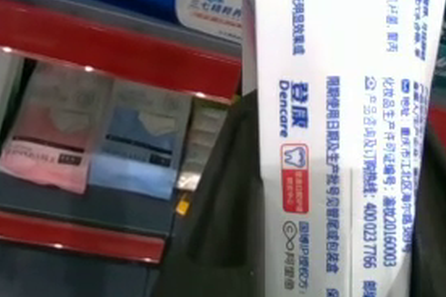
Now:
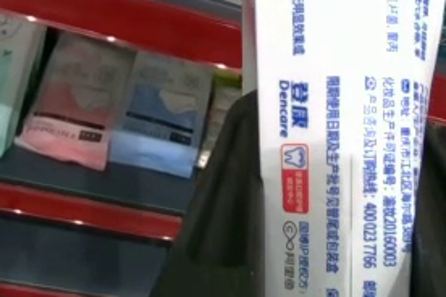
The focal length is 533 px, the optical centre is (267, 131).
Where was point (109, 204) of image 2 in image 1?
[88, 227]
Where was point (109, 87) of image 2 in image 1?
[88, 110]
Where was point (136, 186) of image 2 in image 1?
[116, 208]
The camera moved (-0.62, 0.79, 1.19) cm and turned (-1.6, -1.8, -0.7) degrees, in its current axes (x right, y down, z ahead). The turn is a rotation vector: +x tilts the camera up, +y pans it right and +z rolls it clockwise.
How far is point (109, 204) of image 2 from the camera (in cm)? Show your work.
In image 1: (88, 227)
Lens distortion: small
Corrected for the turn = (88, 227) rotated by (1.6, 1.8, 0.7) degrees = (106, 209)
Disparity in y = 209 − 204 = 5 px, too small to triangulate
Estimated depth ≈ 72.0 cm
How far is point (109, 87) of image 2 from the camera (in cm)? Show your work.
In image 1: (88, 110)
Lens distortion: small
Corrected for the turn = (88, 110) rotated by (1.6, 1.8, 0.7) degrees = (107, 93)
Disparity in y = 93 − 87 = 6 px, too small to triangulate
Estimated depth ≈ 75.3 cm
